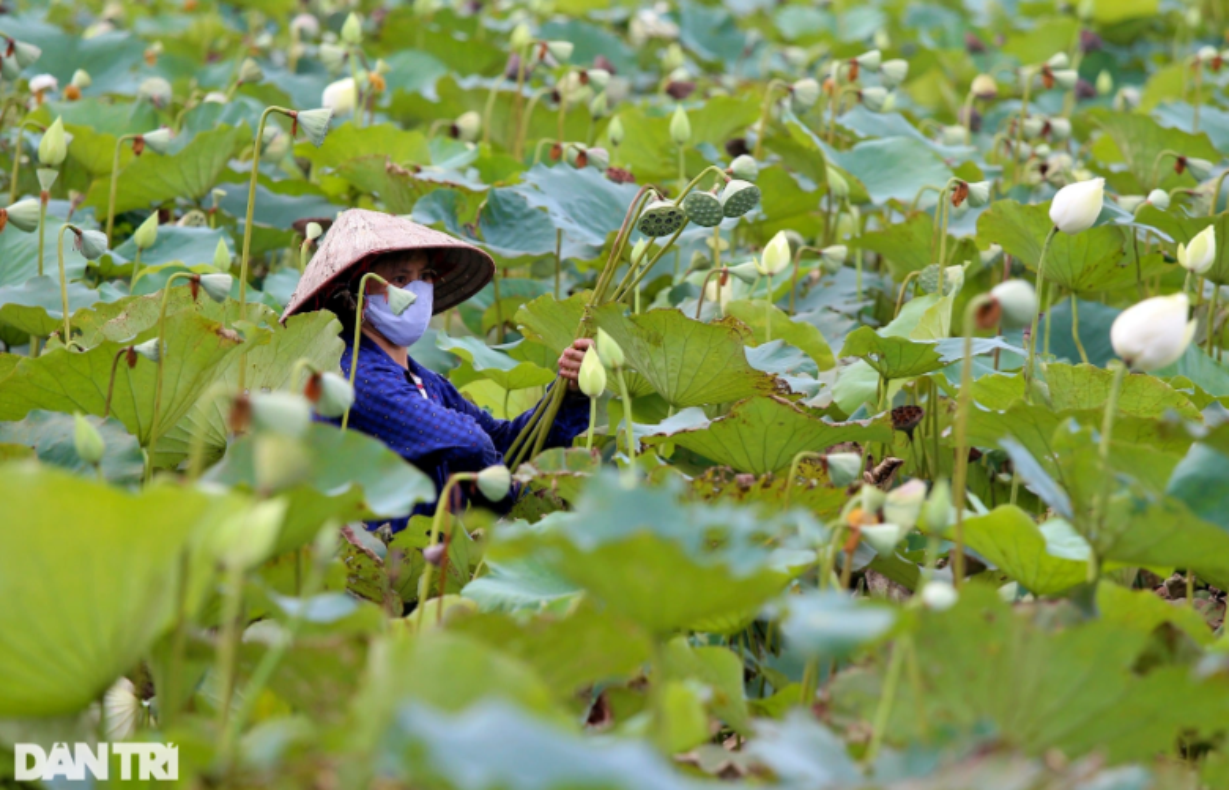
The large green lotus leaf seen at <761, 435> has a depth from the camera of 3710mm.
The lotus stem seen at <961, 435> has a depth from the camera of 2958mm.
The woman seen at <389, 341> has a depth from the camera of 4112mm.
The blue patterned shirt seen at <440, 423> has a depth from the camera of 3977mm.
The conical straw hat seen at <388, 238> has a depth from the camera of 4025mm.
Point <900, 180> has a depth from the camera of 5392mm.
